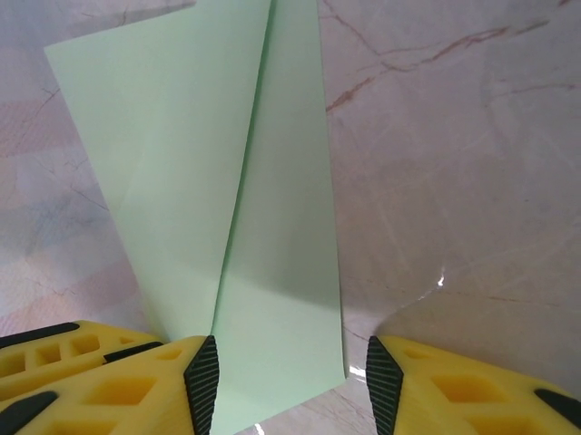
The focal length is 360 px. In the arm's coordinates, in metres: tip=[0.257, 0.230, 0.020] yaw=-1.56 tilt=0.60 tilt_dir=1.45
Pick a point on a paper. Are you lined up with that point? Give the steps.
Paper: pixel (160, 90)
Where the gripper would land if it went straight down: (315, 327)
Error right in the image ≈ -0.052 m
Error up in the image ≈ 0.065 m
Image right, in the arm's axes = (cos(yaw), sin(yaw)) = (cos(-1.56), sin(-1.56)) = (0.011, -1.000)
Image up, in the arm's axes = (-sin(yaw), cos(yaw)) = (1.000, 0.011)
Move = error right × image right + error up × image up = -0.052 × (0.011, -1.000) + 0.065 × (1.000, 0.011) = (0.064, 0.053) m
Target = tip + move = (0.257, 0.230) + (0.064, 0.053) = (0.321, 0.283) m
Distance to move = √(0.064² + 0.053²) = 0.083 m
Lined up (within 0.02 m)? 0.083 ≥ 0.02, so no
